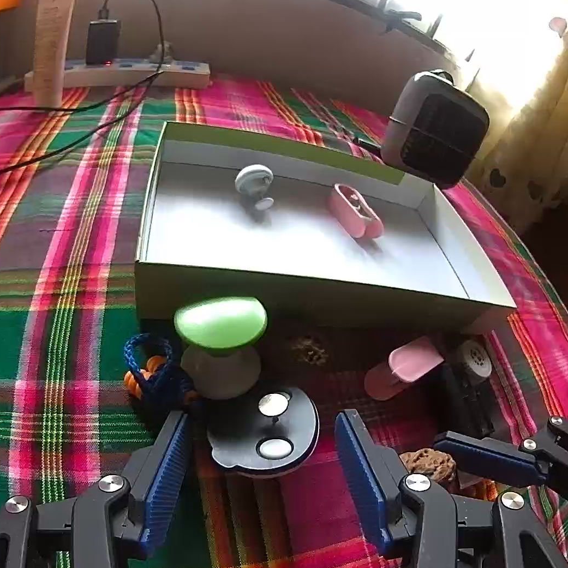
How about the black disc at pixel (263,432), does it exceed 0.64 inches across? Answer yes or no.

yes

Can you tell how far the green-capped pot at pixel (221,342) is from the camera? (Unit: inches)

Its depth is about 4.4 inches.

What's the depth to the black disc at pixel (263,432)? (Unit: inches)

Somewhere near 4.4 inches.

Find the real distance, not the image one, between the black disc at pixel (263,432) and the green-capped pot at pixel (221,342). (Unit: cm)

approx 3.4 centimeters

